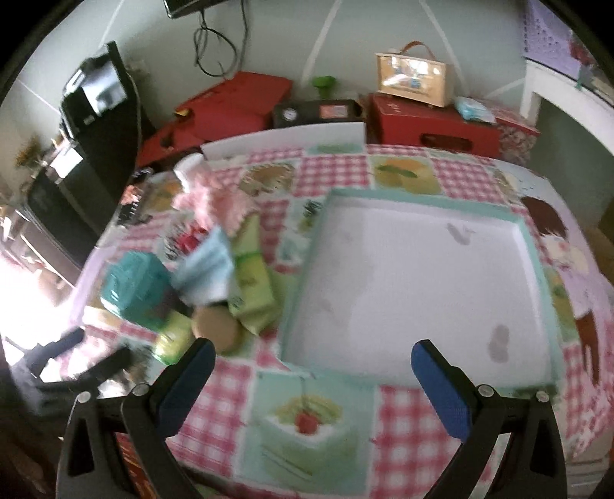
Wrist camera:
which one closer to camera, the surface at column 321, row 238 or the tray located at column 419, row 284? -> the tray located at column 419, row 284
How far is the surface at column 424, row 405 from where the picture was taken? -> 17.0 cm
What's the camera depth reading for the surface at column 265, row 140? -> 48.2 cm
